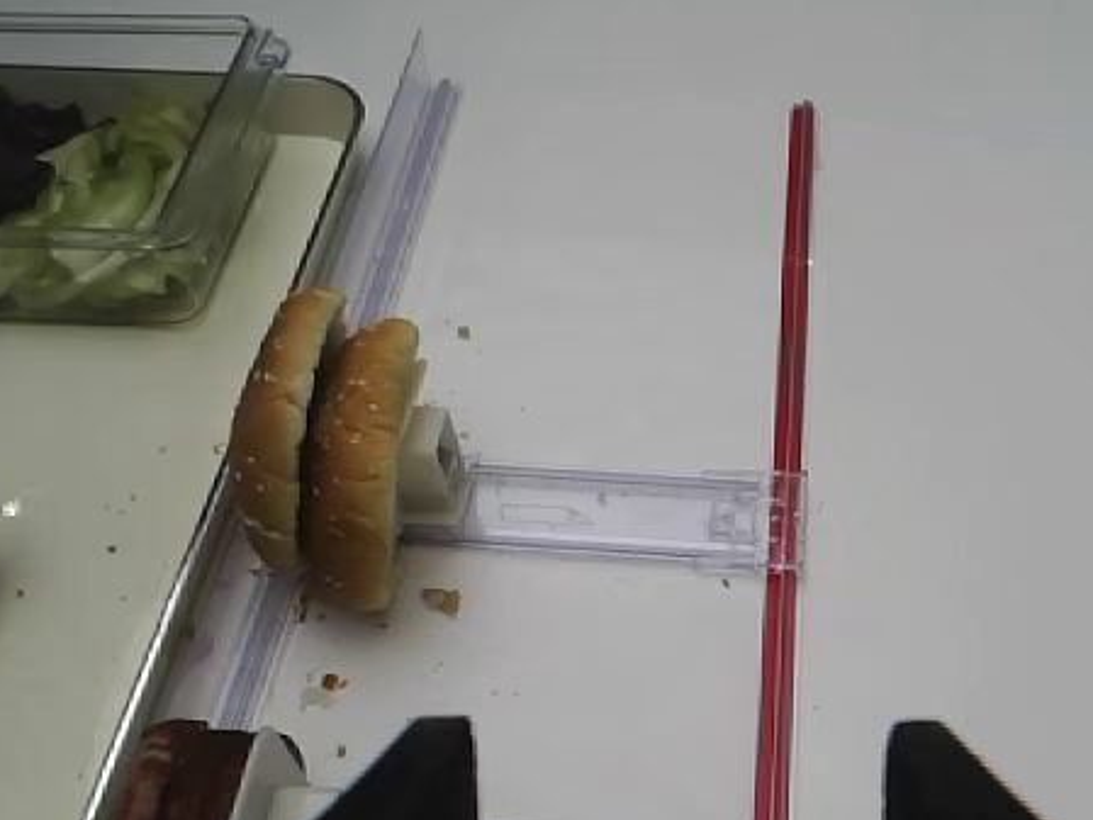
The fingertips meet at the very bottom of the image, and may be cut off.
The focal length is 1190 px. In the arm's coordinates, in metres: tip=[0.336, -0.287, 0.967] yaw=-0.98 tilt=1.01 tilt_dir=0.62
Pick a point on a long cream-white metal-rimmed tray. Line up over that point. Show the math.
Long cream-white metal-rimmed tray: pixel (69, 641)
Where the gripper would land: below the picture
Gap right in the picture ≈ -0.203 m
Gap up in the picture ≈ 0.140 m
Picture right, in the arm's axes = (cos(yaw), sin(yaw)) = (cos(-0.98), sin(-0.98)) = (0.557, -0.830)
Picture up, in the arm's axes = (-sin(yaw), cos(yaw)) = (0.830, 0.557)
Move = gap right * picture right + gap up * picture up = -0.203 * (0.557, -0.830) + 0.140 * (0.830, 0.557) = (0.003, 0.246) m
New position = tip + move = (0.336, -0.287) + (0.003, 0.246) = (0.339, -0.041) m
Length of the move = sqrt(0.003^2 + 0.246^2) = 0.246 m
Lined up already (within 0.02 m)? 0.246 >= 0.02, so no
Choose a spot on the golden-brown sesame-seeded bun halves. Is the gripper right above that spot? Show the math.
Golden-brown sesame-seeded bun halves: pixel (332, 463)
Where the gripper would land: below the picture
Gap right in the picture ≈ -0.105 m
Gap up in the picture ≈ 0.159 m
Picture right, in the arm's axes = (cos(yaw), sin(yaw)) = (cos(-0.98), sin(-0.98)) = (0.557, -0.830)
Picture up, in the arm's axes = (-sin(yaw), cos(yaw)) = (0.830, 0.557)
Move = gap right * picture right + gap up * picture up = -0.105 * (0.557, -0.830) + 0.159 * (0.830, 0.557) = (0.073, 0.176) m
New position = tip + move = (0.336, -0.287) + (0.073, 0.176) = (0.409, -0.111) m
Length of the move = sqrt(0.073^2 + 0.176^2) = 0.191 m
Lined up (within 0.02 m)? 0.191 >= 0.02, so no
